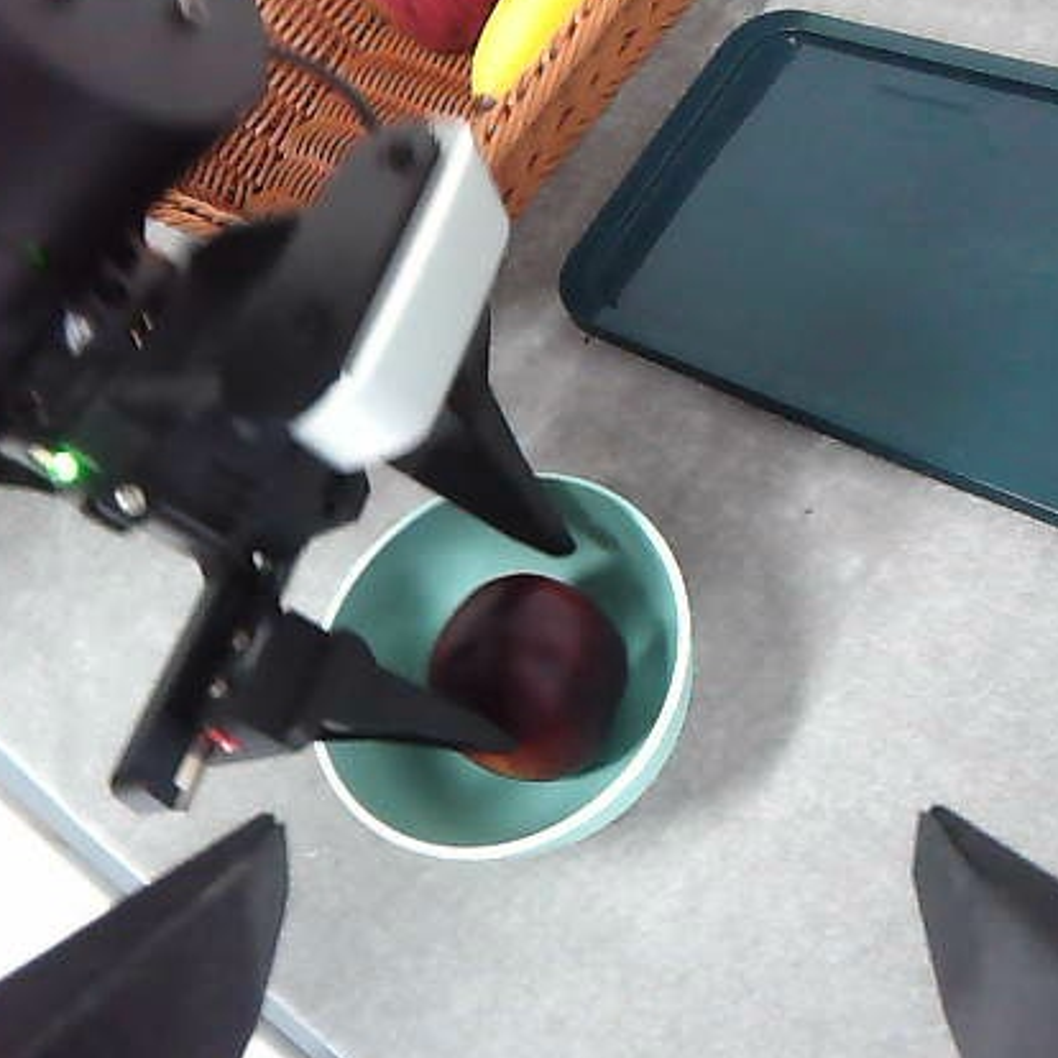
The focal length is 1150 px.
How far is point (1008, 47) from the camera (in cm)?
44.0
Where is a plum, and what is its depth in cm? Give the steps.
Position in the image: (525, 670)
Edges: (495, 770), (558, 581)
Apparent span = √((558 − 495)² + (770 − 581)²) = 199 px
Actual span ≈ 5.8 cm
Depth = focal length × actual span ÷ apparent span = 1150 × 5.8 ÷ 199 = 33.5 cm
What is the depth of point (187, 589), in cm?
45.9
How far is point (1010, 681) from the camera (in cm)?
34.1
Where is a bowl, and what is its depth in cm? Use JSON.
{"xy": [645, 604], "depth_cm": 36.4}
